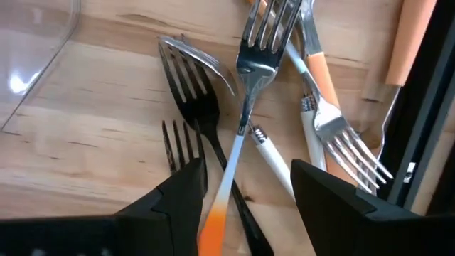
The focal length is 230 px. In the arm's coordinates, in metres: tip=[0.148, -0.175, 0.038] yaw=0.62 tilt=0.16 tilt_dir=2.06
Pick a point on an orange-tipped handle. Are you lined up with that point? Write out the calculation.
Orange-tipped handle: pixel (223, 195)
Spot straight below the gripper: (246, 141)
Gap right in the picture ≈ -0.016 m
Gap up in the picture ≈ -0.038 m
Picture right, in the arm's axes = (cos(yaw), sin(yaw)) = (cos(0.62), sin(0.62)) = (0.814, 0.581)
Picture up, in the arm's axes = (-sin(yaw), cos(yaw)) = (-0.581, 0.814)
Move = gap right × picture right + gap up × picture up = -0.016 × (0.814, 0.581) + (-0.038) × (-0.581, 0.814) = (0.009, -0.040) m
New position = tip + move = (0.148, -0.175) + (0.009, -0.040) = (0.157, -0.215) m
Distance to move = √(0.009² + (-0.040)²) = 0.041 m
Lined up (within 0.02 m)? 0.041 ≥ 0.02, so no
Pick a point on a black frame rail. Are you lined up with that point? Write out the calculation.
Black frame rail: pixel (426, 107)
Spot straight below the gripper: (246, 141)
Gap right in the picture ≈ 0.112 m
Gap up in the picture ≈ 0.024 m
Picture right, in the arm's axes = (cos(yaw), sin(yaw)) = (cos(0.62), sin(0.62)) = (0.814, 0.581)
Picture up, in the arm's axes = (-sin(yaw), cos(yaw)) = (-0.581, 0.814)
Move = gap right × picture right + gap up × picture up = 0.112 × (0.814, 0.581) + 0.024 × (-0.581, 0.814) = (0.077, 0.085) m
New position = tip + move = (0.148, -0.175) + (0.077, 0.085) = (0.225, -0.090) m
Distance to move = √(0.077² + 0.085²) = 0.115 m
Lined up (within 0.02 m)? 0.115 ≥ 0.02, so no
